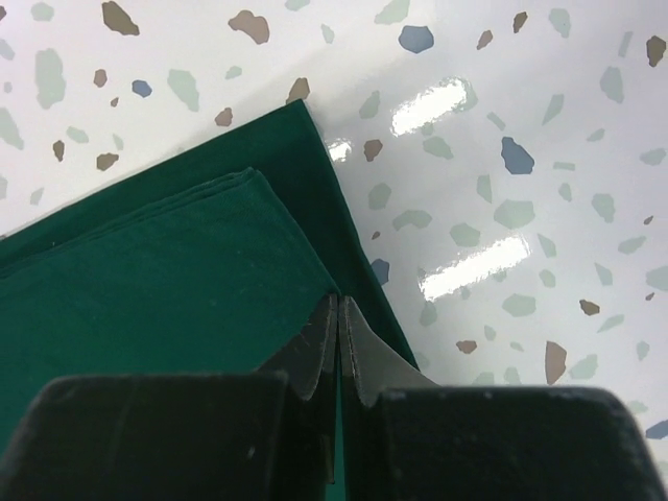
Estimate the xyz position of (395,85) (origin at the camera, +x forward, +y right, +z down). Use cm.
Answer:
(19.3, 2.5, -8.1)

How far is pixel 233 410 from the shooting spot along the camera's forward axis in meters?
0.032

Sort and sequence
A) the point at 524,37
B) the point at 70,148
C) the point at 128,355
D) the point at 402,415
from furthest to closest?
the point at 128,355
the point at 70,148
the point at 524,37
the point at 402,415

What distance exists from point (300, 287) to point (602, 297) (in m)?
0.161

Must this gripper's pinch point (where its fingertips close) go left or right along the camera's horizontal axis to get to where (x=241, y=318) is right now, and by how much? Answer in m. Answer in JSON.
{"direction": "left", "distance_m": 0.054}

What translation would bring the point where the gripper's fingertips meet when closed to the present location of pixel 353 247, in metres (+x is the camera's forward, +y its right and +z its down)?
(0.063, 0.007, -0.023)

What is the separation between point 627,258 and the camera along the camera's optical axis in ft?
0.691

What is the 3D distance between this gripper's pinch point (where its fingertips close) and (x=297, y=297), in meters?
0.074

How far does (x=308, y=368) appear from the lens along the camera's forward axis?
8.2 centimetres

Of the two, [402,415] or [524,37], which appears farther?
[524,37]

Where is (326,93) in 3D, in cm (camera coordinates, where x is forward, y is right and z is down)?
(19.6, -0.8, -7.8)

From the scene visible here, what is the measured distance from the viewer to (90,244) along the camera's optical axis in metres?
0.215

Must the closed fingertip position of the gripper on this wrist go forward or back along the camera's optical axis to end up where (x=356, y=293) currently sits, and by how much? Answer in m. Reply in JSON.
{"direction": "forward", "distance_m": 0.070}

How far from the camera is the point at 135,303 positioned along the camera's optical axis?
22.5cm

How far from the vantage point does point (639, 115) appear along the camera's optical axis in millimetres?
192

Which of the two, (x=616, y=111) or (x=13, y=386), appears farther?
(x=13, y=386)

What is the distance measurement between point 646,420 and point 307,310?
0.207m

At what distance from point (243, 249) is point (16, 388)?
0.172 m

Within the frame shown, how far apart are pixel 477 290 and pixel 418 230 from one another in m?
0.047

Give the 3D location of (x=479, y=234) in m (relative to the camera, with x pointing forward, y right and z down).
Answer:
(0.211, 0.070, -0.012)

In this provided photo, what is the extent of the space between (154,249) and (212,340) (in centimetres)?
5.9

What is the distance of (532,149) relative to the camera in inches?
7.80

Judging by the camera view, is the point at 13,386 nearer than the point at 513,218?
No

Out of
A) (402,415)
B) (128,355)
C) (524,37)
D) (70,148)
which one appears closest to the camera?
(402,415)

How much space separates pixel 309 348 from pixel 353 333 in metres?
0.015

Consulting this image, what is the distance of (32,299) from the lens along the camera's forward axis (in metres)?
0.227

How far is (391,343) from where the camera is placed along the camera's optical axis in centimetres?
22.8
